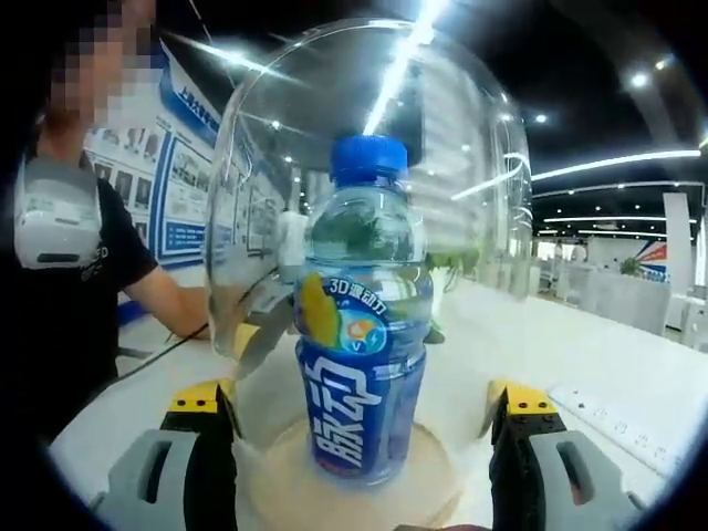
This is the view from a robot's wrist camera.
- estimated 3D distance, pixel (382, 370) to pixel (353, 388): 0.6 inches.
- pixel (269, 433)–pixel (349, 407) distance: 5.5 inches.
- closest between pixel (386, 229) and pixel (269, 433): Pixel (386, 229).
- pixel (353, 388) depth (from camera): 3.6 inches.
